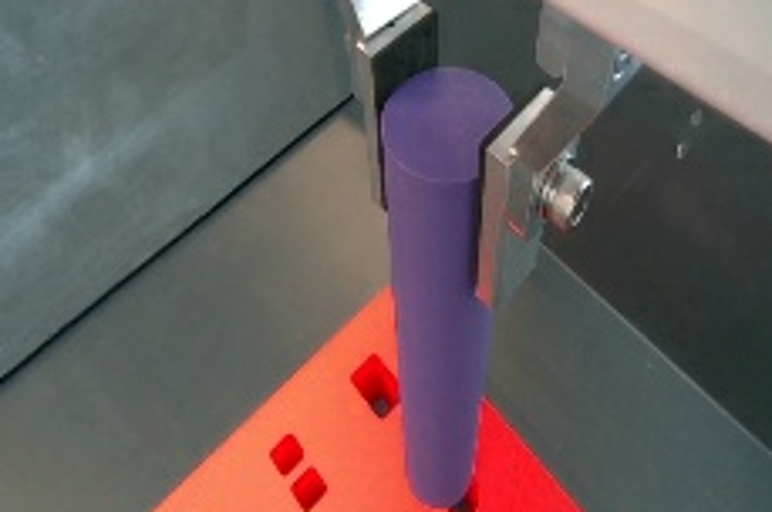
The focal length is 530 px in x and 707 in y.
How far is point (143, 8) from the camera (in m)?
0.460
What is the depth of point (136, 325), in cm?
45.5
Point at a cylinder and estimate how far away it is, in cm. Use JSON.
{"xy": [433, 308], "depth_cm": 14.2}
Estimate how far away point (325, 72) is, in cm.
55.7
